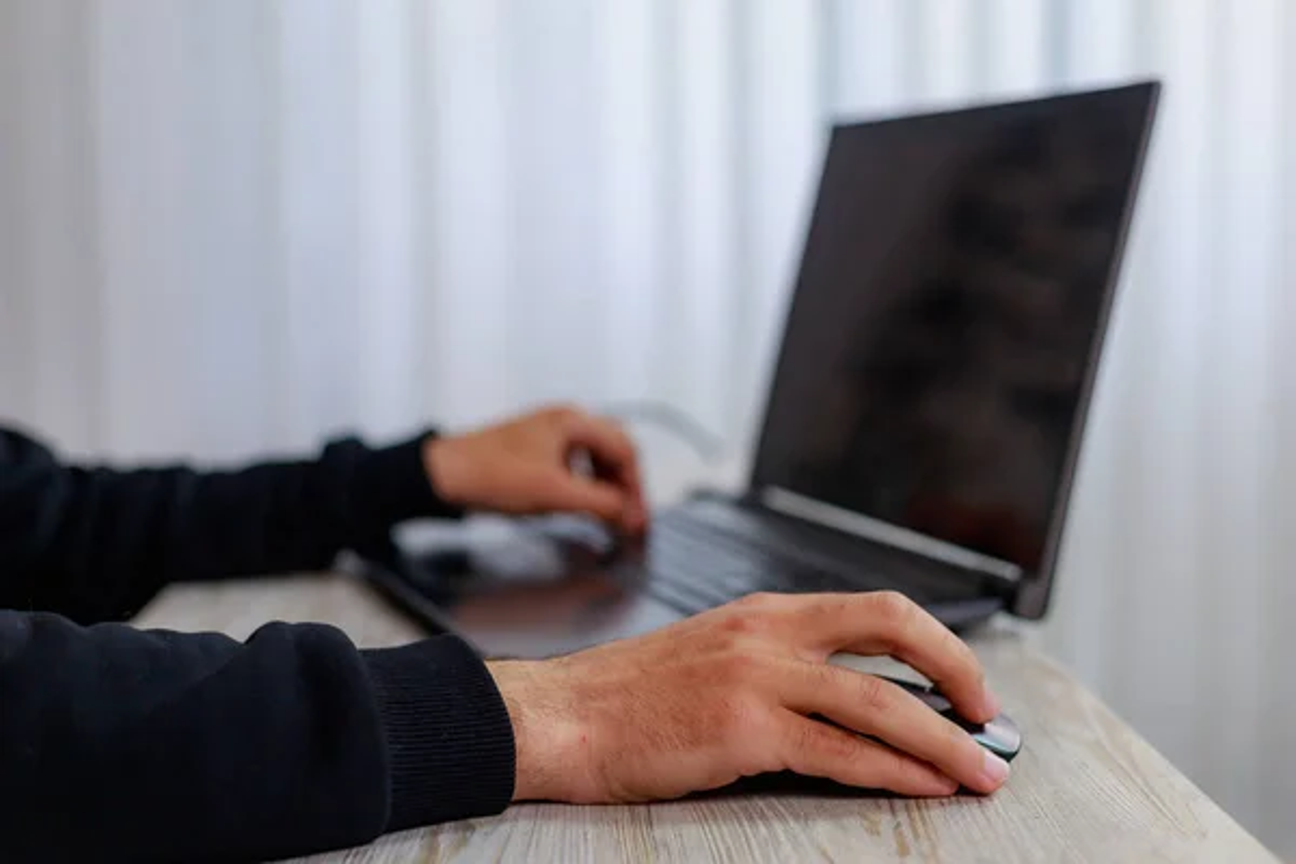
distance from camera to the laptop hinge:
44.3 in
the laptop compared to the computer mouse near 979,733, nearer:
The computer mouse
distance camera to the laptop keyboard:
39.7 in
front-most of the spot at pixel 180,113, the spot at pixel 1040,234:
The spot at pixel 1040,234
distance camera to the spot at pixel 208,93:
59.0 in
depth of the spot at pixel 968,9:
60.2 in
